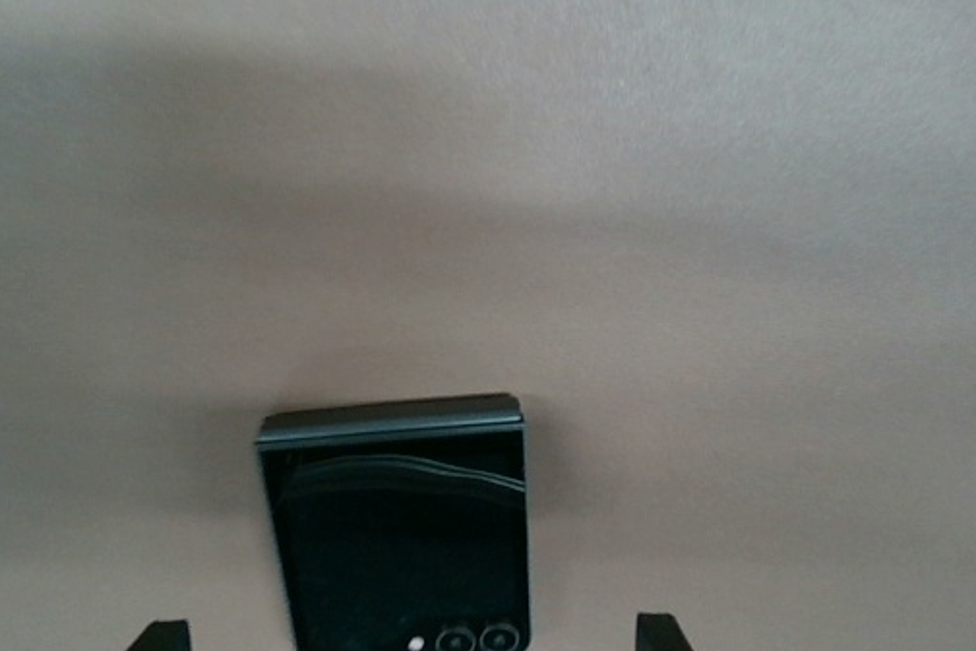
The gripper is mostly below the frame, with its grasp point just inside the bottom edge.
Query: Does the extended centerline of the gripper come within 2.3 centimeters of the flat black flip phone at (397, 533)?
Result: Yes
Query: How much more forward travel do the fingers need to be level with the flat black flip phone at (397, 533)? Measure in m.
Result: About 0.049 meters
